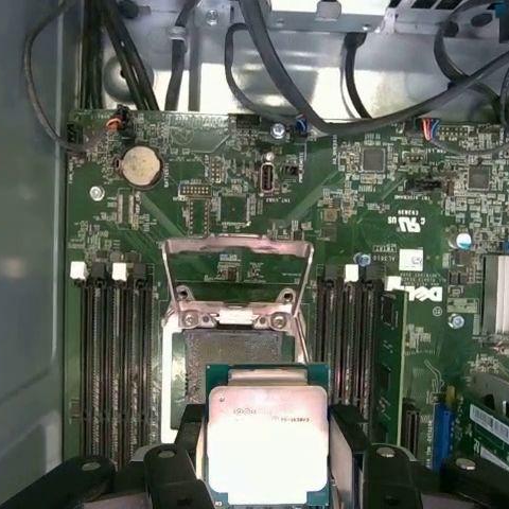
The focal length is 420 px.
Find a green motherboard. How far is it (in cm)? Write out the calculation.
Position in the image: (385, 207)
Endpoints: (66, 286), (486, 290)
Apparent span = sqrt((486 - 66)^2 + (290 - 286)^2) = 420 px
Real span ≈ 22.7 cm
Distance = focal length * real span / apparent span = 420 * 22.7 / 420 = 22.7 cm
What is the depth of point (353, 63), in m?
0.228
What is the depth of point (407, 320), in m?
0.229
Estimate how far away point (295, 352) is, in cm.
22.5
